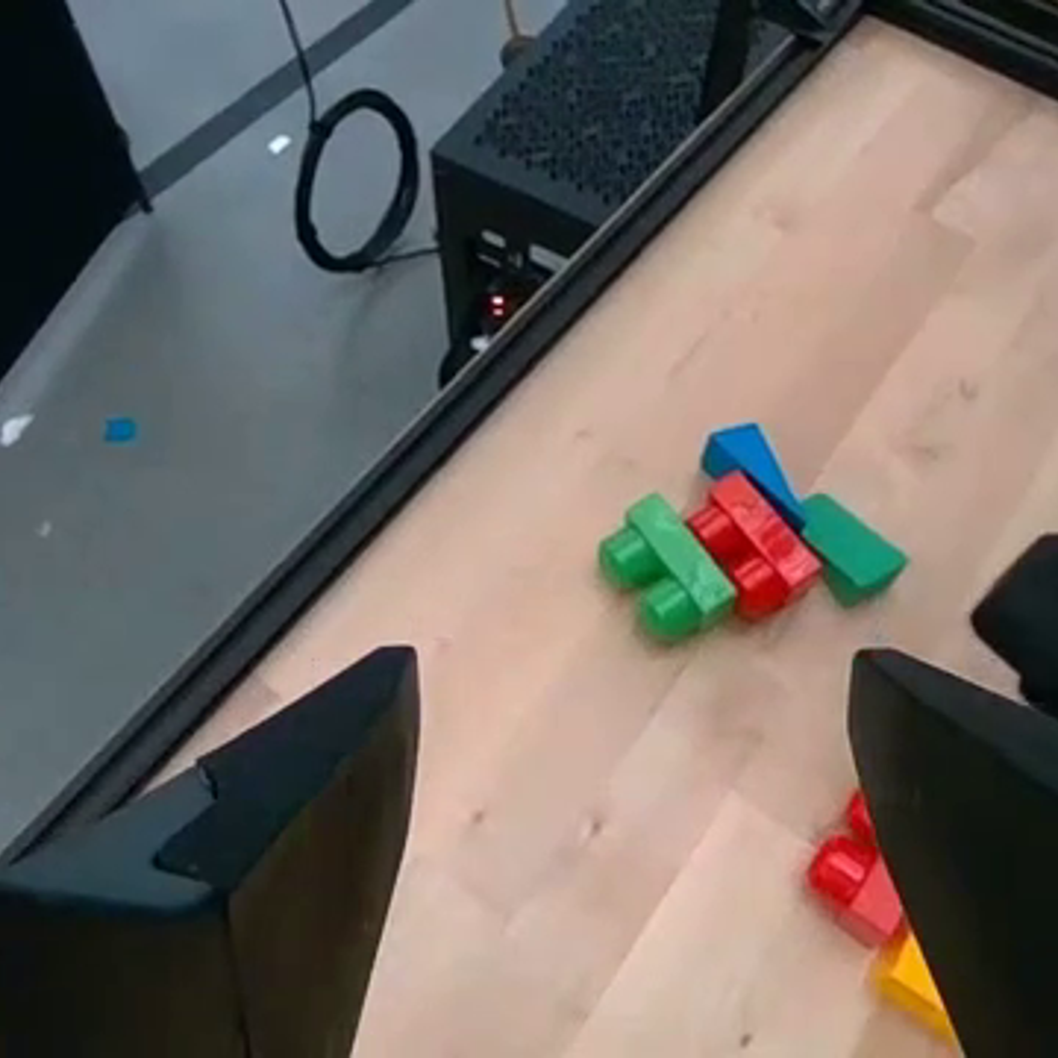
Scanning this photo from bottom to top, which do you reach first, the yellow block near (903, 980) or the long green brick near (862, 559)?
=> the yellow block
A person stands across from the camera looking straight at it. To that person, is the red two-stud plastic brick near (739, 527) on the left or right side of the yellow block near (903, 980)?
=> right
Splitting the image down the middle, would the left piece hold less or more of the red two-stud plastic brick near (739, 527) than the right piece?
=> less
